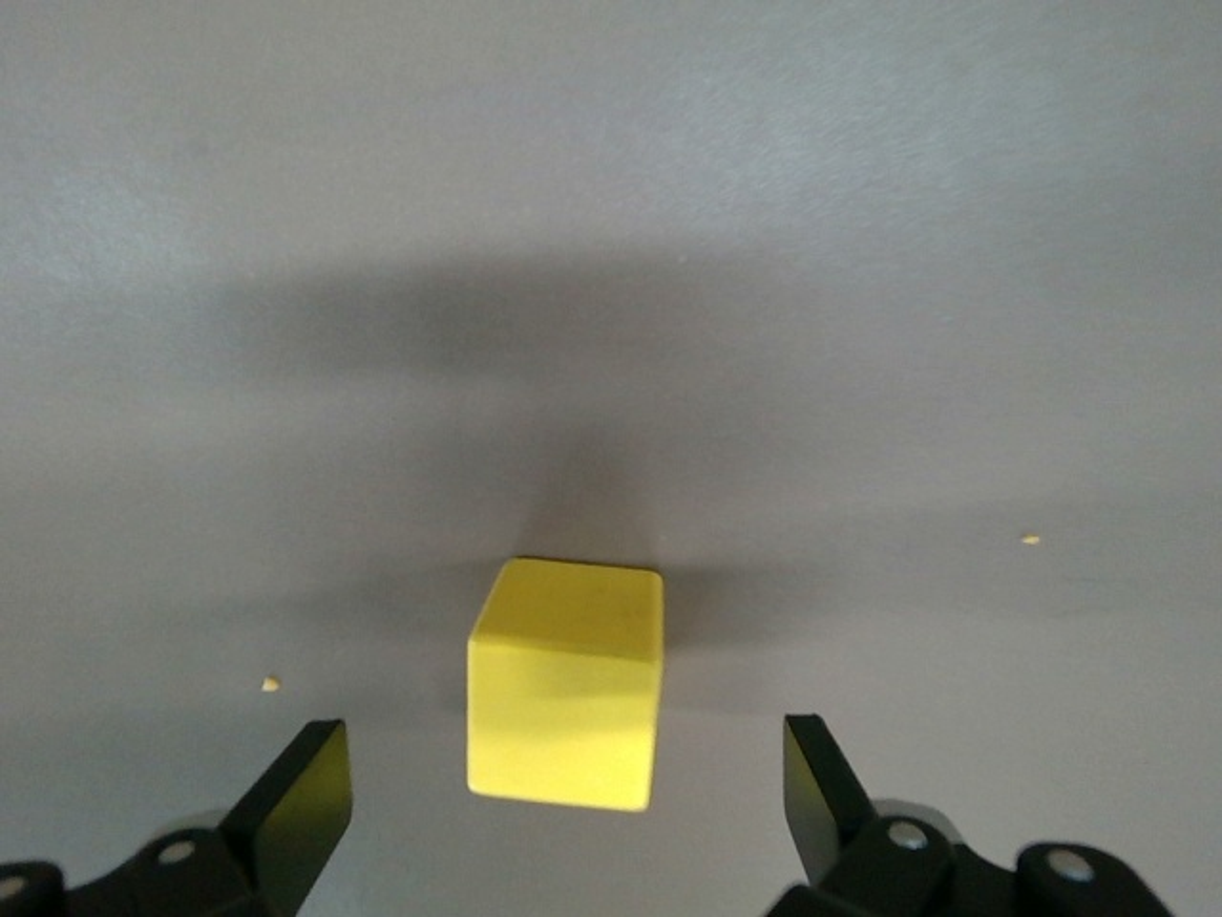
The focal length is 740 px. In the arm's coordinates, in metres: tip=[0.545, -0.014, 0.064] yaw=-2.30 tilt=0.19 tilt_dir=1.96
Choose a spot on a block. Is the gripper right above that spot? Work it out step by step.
Block: pixel (568, 669)
Spot straight below the gripper: (581, 662)
Gap right in the picture ≈ -0.004 m
Gap up in the picture ≈ -0.002 m
Picture right, in the arm's axes = (cos(yaw), sin(yaw)) = (cos(-2.30), sin(-2.30)) = (-0.666, -0.746)
Picture up, in the arm's axes = (-sin(yaw), cos(yaw)) = (0.746, -0.666)
Move = gap right × picture right + gap up × picture up = -0.004 × (-0.666, -0.746) + (-0.002) × (0.746, -0.666) = (0.001, 0.004) m
Target = tip + move = (0.545, -0.014) + (0.001, 0.004) = (0.546, -0.010) m
Distance to move = √(0.001² + 0.004²) = 0.004 m
Lined up (within 0.02 m)? 0.004 < 0.02, so yes
